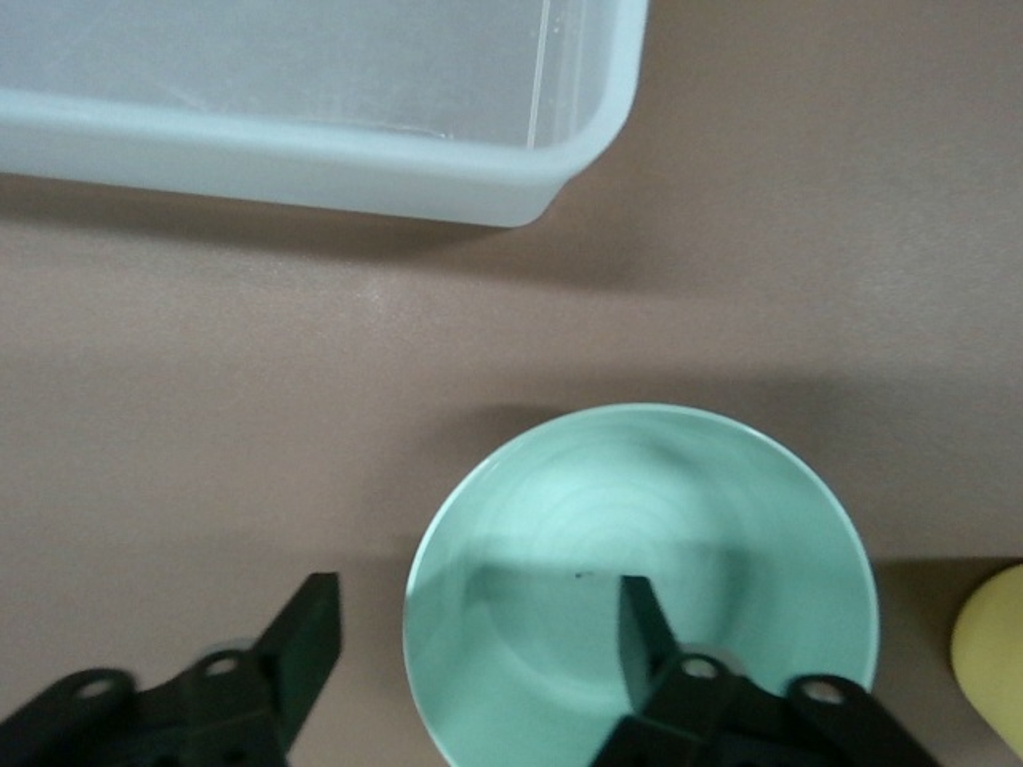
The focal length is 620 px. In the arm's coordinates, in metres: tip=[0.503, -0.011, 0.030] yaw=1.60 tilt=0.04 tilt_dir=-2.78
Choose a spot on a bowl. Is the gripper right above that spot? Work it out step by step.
Bowl: at (552, 615)
Where the gripper would land: (486, 578)
Error right in the picture ≈ 0.022 m
Error up in the picture ≈ -0.014 m
Picture right, in the arm's axes = (cos(yaw), sin(yaw)) = (cos(1.60), sin(1.60)) = (-0.029, 1.000)
Picture up, in the arm's axes = (-sin(yaw), cos(yaw)) = (-1.000, -0.029)
Move = error right · picture right + error up · picture up = 0.022 · (-0.029, 1.000) + (-0.014) · (-1.000, -0.029) = (0.013, 0.022) m
Target = tip + move = (0.503, -0.011) + (0.013, 0.022) = (0.516, 0.011) m
Distance to move = √(0.013² + 0.022²) = 0.026 m
Lined up (within 0.02 m)? 0.026 ≥ 0.02, so no
